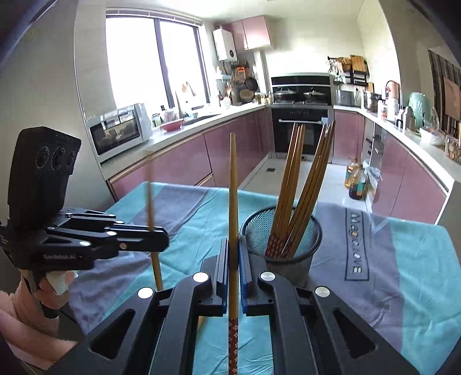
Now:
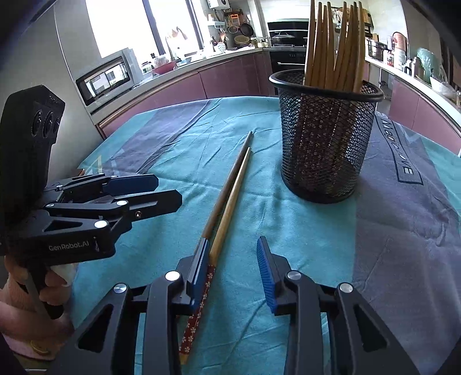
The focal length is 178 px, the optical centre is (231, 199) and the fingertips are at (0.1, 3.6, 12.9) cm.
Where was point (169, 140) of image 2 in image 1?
[173, 230]
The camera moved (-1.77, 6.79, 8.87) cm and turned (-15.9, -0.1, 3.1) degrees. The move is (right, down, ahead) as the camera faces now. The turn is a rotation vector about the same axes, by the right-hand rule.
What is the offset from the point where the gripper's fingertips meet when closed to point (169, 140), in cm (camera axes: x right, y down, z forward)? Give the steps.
Match in image 1: (173, 230)
Lens distortion: too large to triangulate
Depth ≈ 27.2 cm
Right of the camera ≈ -10.4 cm
Down from the camera ≈ -9.8 cm
From the fingertips = (right, down, depth) − fingertips = (-10.4, -9.8, 27.2) − (0.1, 3.6, 12.9) = (-10.5, -13.4, 14.3) cm
Between the fingers? no
